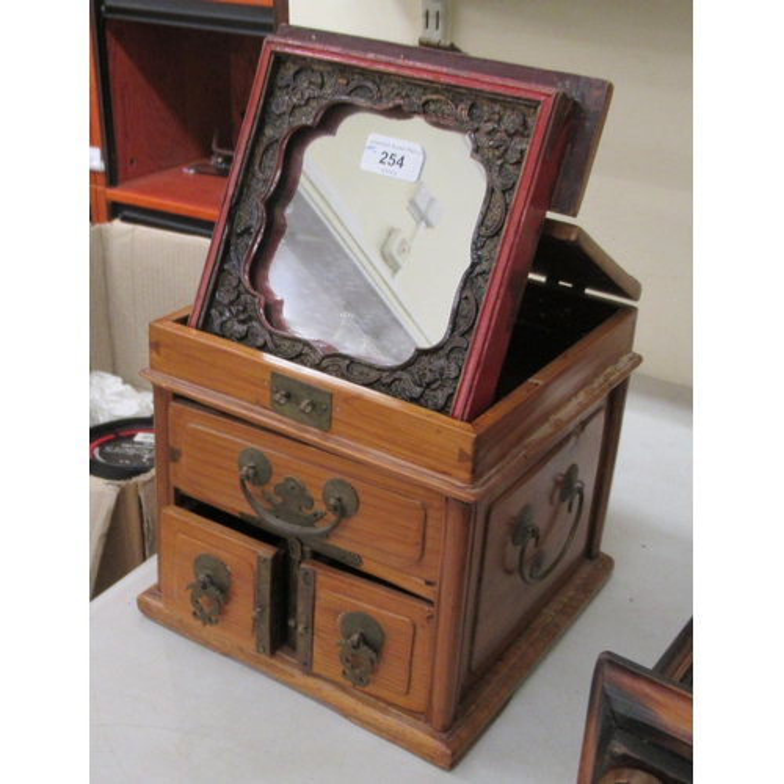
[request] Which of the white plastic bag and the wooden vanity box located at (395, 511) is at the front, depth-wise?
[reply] the wooden vanity box
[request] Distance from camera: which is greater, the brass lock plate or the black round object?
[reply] the black round object
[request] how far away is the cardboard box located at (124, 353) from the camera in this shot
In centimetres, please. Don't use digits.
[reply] one hundred fifty-four centimetres
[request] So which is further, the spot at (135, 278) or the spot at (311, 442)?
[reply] the spot at (135, 278)
